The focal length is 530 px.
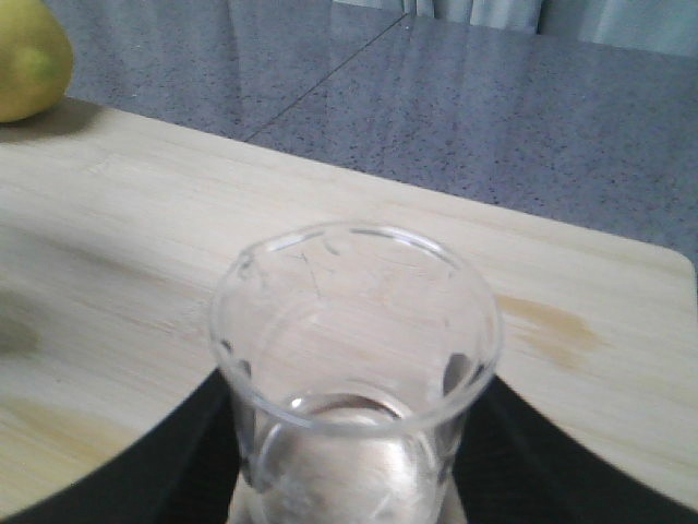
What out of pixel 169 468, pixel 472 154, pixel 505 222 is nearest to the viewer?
pixel 169 468

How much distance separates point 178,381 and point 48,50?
0.179 m

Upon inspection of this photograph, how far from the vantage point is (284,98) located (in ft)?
1.129

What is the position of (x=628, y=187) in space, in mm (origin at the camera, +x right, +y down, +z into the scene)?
(140, -32, 275)

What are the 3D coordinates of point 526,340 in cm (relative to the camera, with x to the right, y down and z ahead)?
(5.4, 2.8, 16.6)

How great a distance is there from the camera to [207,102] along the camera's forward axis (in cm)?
33.5

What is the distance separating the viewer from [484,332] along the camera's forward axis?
0.152m

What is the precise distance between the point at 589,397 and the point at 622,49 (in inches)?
15.56

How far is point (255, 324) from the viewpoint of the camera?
11.4 centimetres

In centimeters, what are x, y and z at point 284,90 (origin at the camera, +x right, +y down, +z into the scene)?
(-4.6, -10.6, 35.5)

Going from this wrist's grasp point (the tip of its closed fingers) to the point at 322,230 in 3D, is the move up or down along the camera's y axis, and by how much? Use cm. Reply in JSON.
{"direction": "up", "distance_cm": 3.6}

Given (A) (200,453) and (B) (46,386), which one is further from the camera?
(B) (46,386)

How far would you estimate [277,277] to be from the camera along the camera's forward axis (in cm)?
11.4

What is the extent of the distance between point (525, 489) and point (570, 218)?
0.199m

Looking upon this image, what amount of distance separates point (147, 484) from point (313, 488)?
0.050 m

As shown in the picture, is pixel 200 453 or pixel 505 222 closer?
pixel 200 453

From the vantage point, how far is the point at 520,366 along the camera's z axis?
0.158 m

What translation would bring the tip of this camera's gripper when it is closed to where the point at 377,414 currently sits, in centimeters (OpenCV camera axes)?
(0.5, 0.9, 1.5)

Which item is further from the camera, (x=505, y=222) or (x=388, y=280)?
(x=505, y=222)

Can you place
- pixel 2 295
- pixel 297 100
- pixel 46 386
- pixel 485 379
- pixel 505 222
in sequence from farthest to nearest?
pixel 297 100 → pixel 505 222 → pixel 2 295 → pixel 46 386 → pixel 485 379

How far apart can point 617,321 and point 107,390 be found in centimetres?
15.6

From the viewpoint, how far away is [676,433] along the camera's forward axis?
141 mm

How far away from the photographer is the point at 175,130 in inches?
10.37

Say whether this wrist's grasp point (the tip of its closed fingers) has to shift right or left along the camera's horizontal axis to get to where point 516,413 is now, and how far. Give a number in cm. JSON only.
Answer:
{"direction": "right", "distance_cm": 2.6}

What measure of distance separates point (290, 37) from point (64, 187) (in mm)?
272

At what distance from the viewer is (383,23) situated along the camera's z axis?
0.478 metres

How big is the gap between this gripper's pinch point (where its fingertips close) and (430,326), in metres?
0.023
